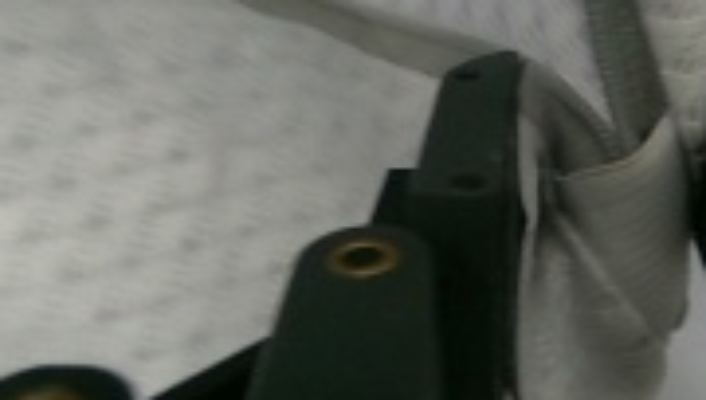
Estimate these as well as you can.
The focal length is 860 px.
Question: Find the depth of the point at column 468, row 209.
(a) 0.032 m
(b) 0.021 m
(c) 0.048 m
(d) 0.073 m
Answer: d

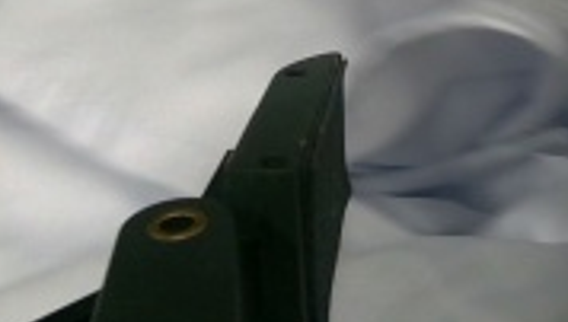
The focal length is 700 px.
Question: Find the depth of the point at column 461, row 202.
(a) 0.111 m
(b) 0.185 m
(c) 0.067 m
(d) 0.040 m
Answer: b

